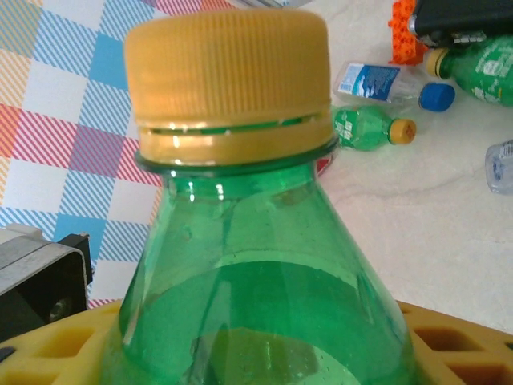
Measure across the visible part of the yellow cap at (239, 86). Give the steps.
Physical size ≈ 4.4 cm
Edge pixels: (130, 95), (329, 79)
Size in the image = sqrt((329 - 130)^2 + (95 - 79)^2) = 200 px
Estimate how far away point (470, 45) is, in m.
0.315
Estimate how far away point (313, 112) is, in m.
0.066
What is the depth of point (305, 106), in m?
0.064
